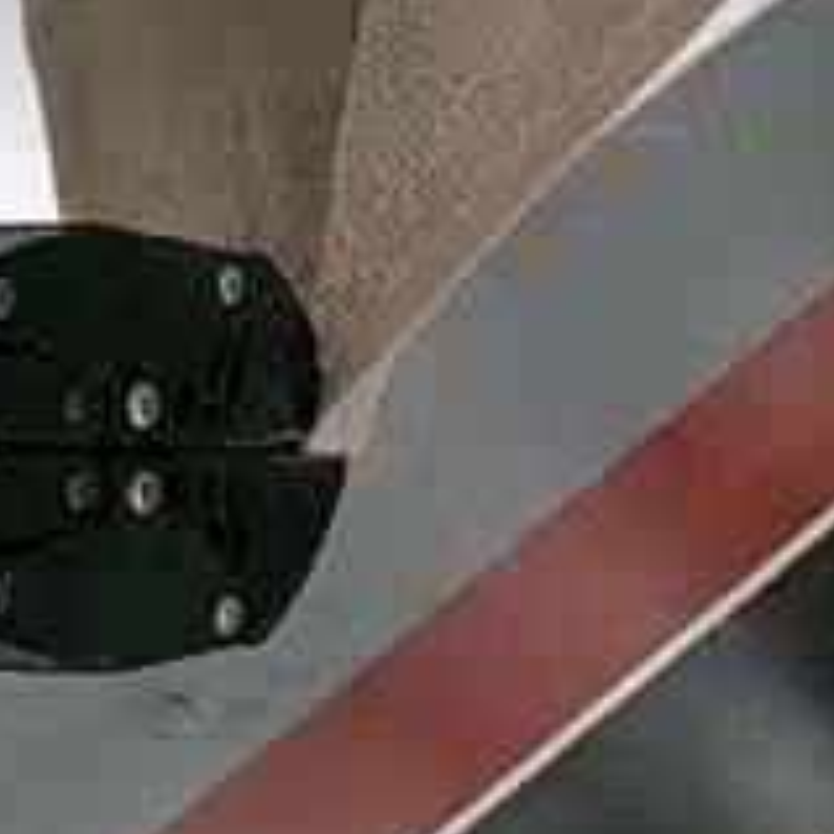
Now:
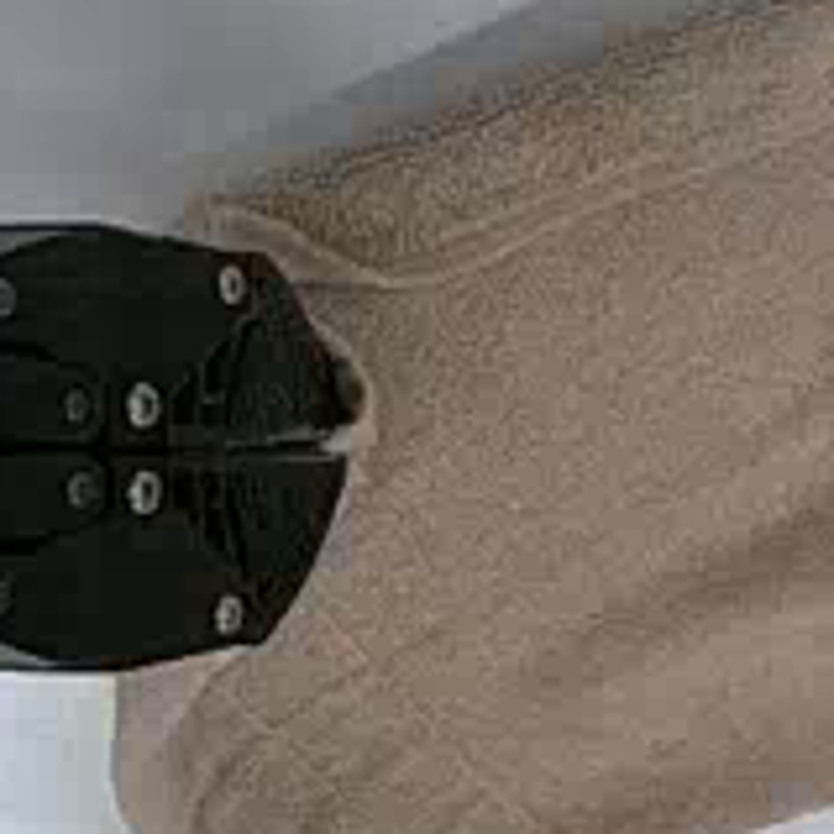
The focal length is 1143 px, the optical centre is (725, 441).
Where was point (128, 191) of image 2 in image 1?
out of view
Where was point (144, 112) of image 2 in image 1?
out of view
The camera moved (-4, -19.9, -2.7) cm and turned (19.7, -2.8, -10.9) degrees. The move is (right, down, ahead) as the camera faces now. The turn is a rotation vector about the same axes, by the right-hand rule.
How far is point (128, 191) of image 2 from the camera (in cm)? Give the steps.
Match in image 1: out of view, so can't triangulate
Depth ≈ 21.5 cm
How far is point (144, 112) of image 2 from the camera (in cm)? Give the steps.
Match in image 1: out of view, so can't triangulate
Depth ≈ 21.0 cm
